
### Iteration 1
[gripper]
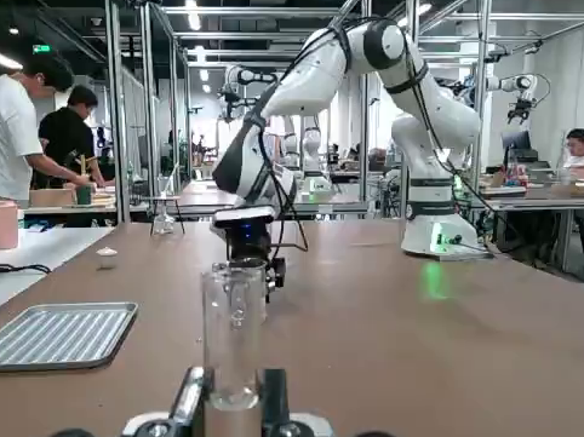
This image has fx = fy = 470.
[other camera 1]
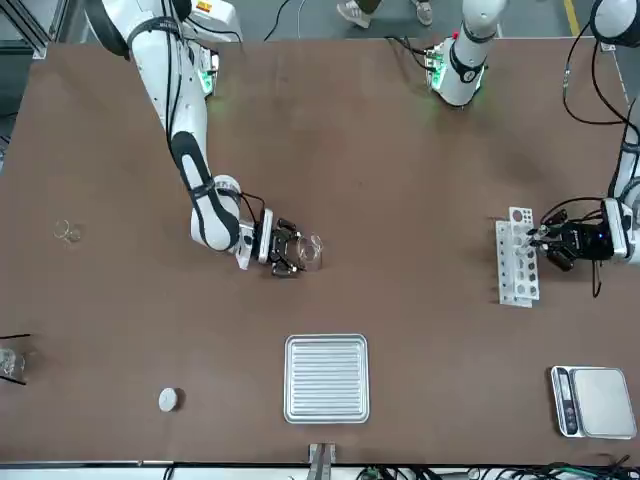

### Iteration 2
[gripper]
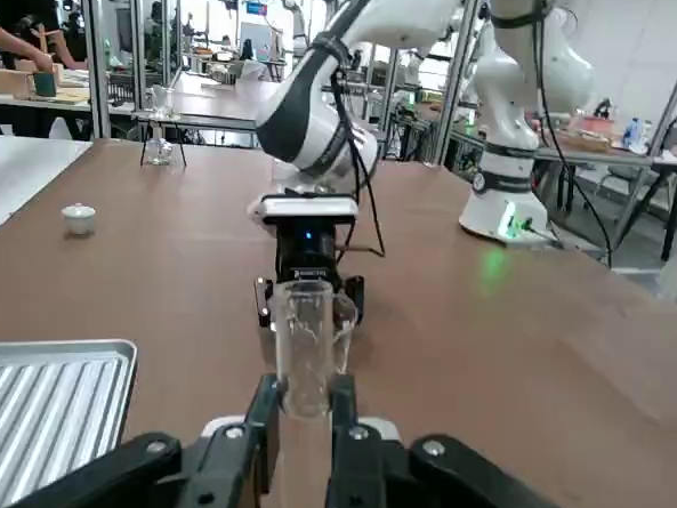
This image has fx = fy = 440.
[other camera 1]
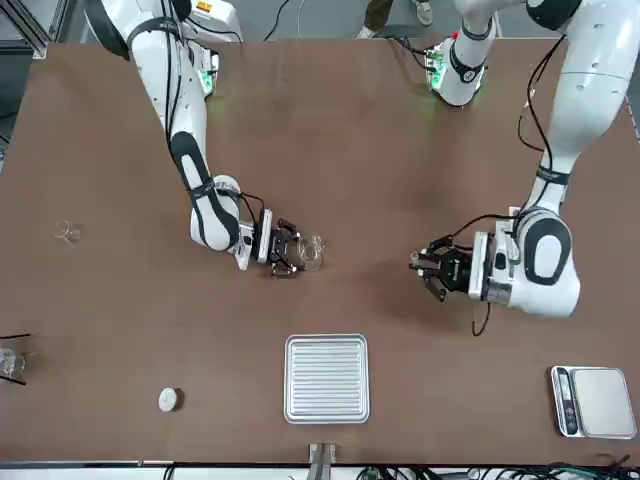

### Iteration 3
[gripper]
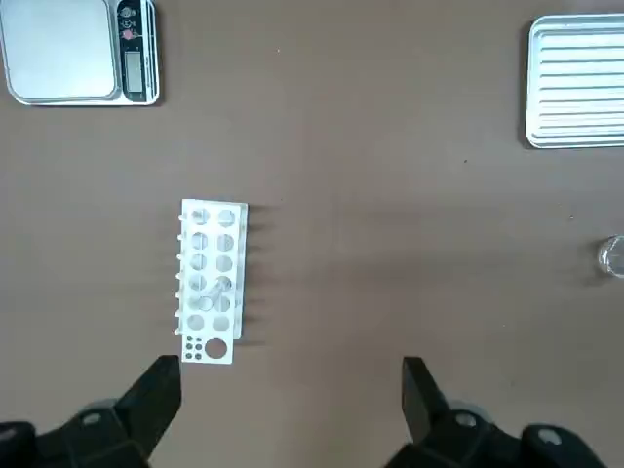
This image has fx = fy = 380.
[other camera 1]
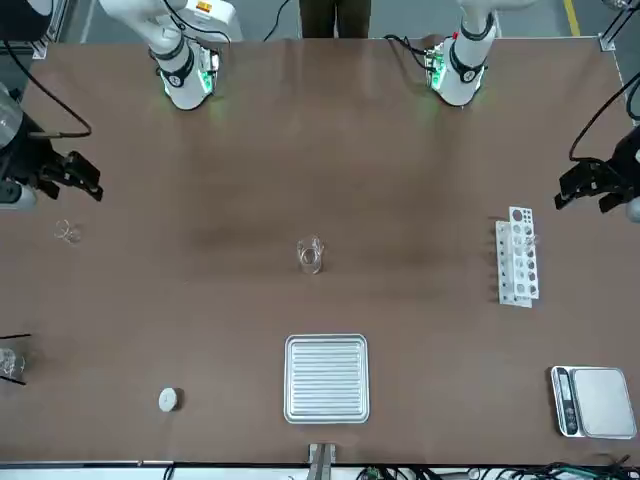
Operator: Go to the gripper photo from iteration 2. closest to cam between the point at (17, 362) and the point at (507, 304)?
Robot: The point at (17, 362)
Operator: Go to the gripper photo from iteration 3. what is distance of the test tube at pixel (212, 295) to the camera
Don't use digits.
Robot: Fifty-one centimetres
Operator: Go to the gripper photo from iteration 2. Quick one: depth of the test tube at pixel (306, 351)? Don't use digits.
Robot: Fourteen centimetres
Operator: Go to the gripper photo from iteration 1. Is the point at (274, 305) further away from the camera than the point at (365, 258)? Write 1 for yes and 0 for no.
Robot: 0
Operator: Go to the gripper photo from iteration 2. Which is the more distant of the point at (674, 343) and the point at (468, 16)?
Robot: The point at (468, 16)
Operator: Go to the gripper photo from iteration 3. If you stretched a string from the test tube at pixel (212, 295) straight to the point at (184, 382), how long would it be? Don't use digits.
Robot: Twenty-one centimetres
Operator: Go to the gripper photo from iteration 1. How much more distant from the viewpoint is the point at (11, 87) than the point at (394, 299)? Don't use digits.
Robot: One hundred thirty-eight centimetres
